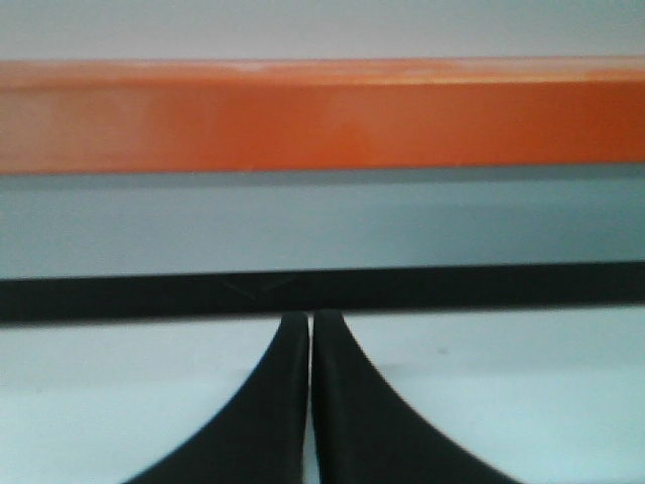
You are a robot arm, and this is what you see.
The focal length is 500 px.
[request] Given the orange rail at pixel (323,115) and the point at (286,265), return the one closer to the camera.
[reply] orange rail at pixel (323,115)
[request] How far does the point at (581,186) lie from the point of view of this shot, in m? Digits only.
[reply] 0.161
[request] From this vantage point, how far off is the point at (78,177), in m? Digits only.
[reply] 0.149
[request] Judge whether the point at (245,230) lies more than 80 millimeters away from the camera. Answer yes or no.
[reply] yes
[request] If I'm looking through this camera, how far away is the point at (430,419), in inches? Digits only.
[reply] 5.6
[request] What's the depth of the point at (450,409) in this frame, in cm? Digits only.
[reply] 14.7
